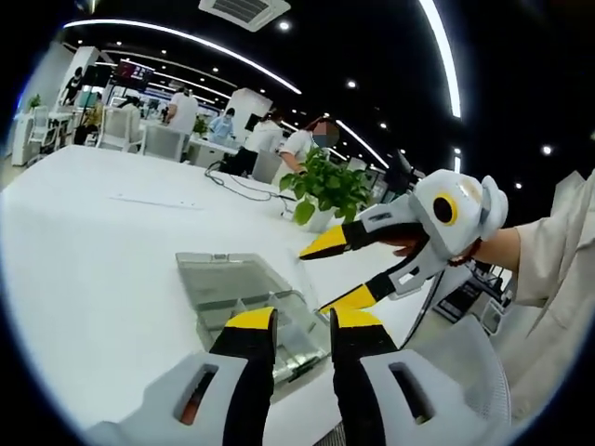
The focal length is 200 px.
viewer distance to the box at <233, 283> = 0.272 meters
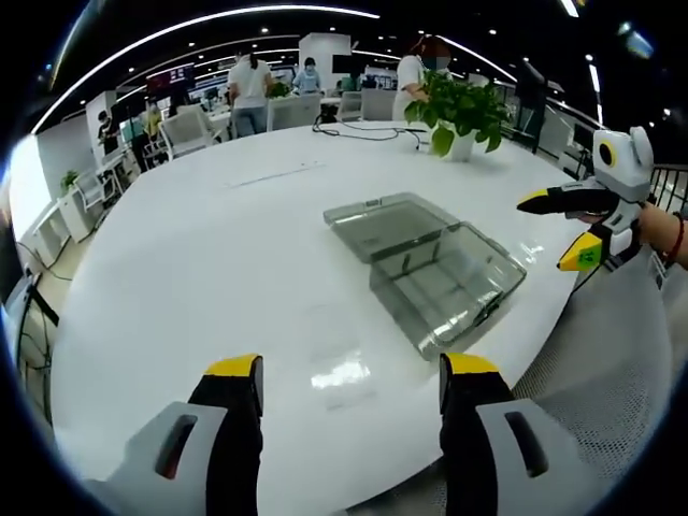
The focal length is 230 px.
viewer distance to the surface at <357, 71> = 2.869 meters
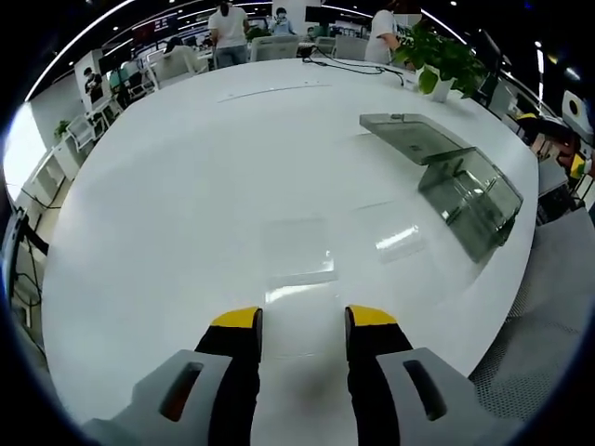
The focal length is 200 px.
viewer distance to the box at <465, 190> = 0.202 meters
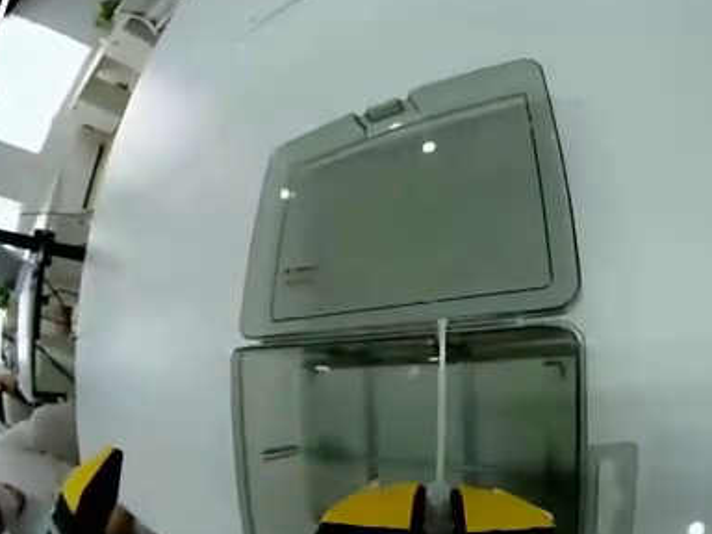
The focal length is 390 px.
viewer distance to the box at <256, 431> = 0.188 meters
